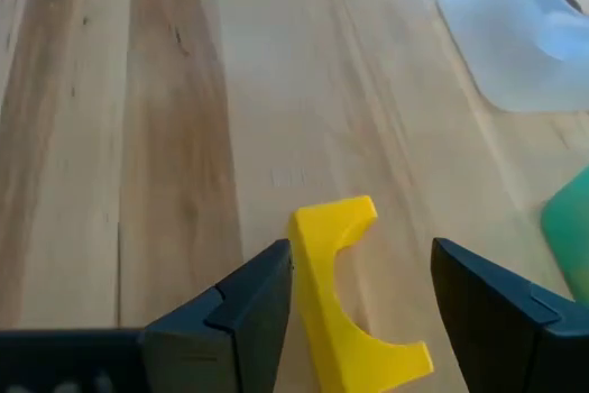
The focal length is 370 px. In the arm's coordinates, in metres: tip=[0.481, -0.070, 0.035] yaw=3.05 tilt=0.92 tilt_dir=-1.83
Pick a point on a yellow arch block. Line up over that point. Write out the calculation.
Yellow arch block: pixel (362, 365)
Spot straight below the gripper: (335, 291)
Gap right in the picture ≈ 0.002 m
Gap up in the picture ≈ -0.029 m
Picture right, in the arm's axes = (cos(yaw), sin(yaw)) = (cos(3.05), sin(3.05)) = (-0.996, 0.091)
Picture up, in the arm's axes = (-sin(yaw), cos(yaw)) = (-0.091, -0.996)
Move = gap right * picture right + gap up * picture up = 0.002 * (-0.996, 0.091) + (-0.029) * (-0.091, -0.996) = (0.001, 0.029) m
Goal = tip + move = (0.481, -0.070) + (0.001, 0.029) = (0.482, -0.041) m
Length of the move = sqrt(0.001^2 + 0.029^2) = 0.029 m
Already lined up (within 0.02 m)? 0.029 >= 0.02, so no
